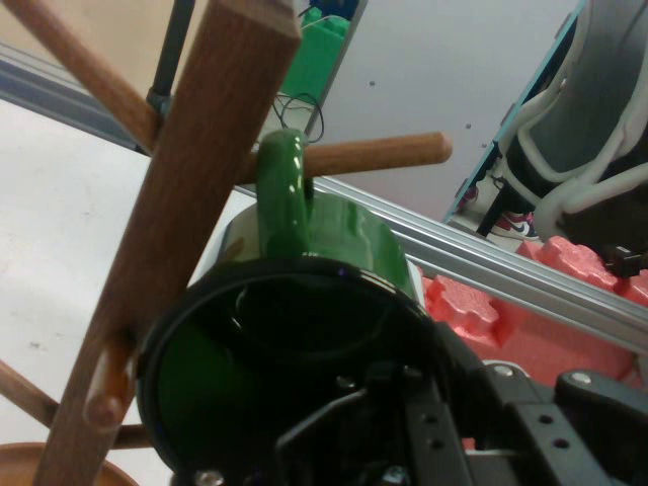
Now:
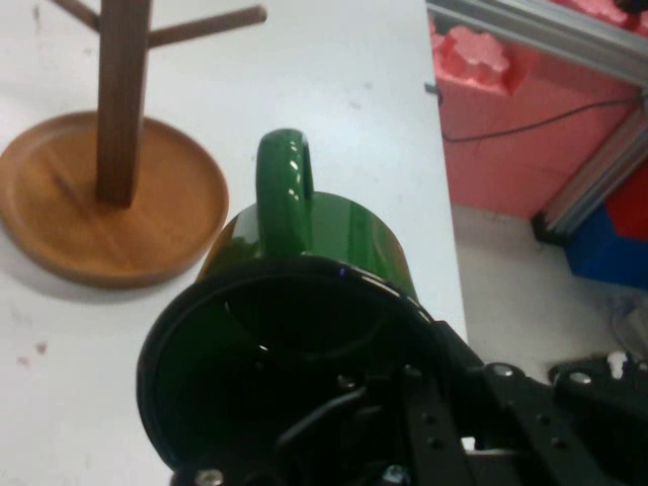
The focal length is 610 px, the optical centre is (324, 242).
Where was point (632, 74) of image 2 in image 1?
[627, 340]
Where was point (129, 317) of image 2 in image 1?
out of view
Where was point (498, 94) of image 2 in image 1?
[487, 344]
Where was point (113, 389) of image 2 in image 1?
out of view
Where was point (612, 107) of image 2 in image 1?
[605, 368]
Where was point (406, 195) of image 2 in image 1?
out of view
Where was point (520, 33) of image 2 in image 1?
[512, 294]
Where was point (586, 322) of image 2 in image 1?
out of view
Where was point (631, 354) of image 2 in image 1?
out of view
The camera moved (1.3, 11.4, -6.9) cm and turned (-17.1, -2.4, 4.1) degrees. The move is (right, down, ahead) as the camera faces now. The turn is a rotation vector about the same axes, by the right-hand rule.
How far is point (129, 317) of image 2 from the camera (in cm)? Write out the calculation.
In image 1: out of view, so can't triangulate
Depth: about 36.8 cm
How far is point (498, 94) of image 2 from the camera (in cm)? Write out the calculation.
In image 1: (487, 344)
Lens distortion: small
With the camera's turn undone = (487, 344) rotated by (17.1, 2.4, -4.1) degrees = (515, 148)
Shift in y = 148 - 94 = 54 px
Pixels from centre = 148 - 242 = -94 px
Depth = (focal length * move down - pixels from centre * move ahead) / shift = (610 * 11.4 - (-94) * (-6.9)) / 54 = (6954 - 648.6) / 54 = 6305.4 / 54 = 116.8 cm
